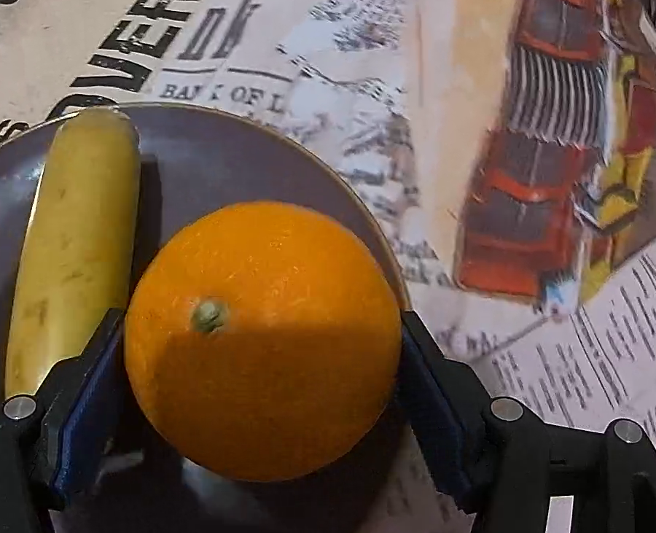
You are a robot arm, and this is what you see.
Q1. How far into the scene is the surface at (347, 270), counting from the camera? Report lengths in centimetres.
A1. The surface at (347, 270) has a depth from the camera of 9.2 centimetres.

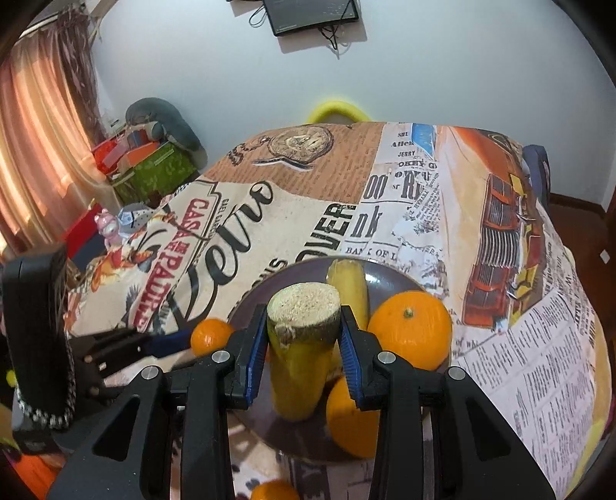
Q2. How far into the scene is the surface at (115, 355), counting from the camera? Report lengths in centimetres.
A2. The surface at (115, 355) has a depth from the camera of 12.0 centimetres.

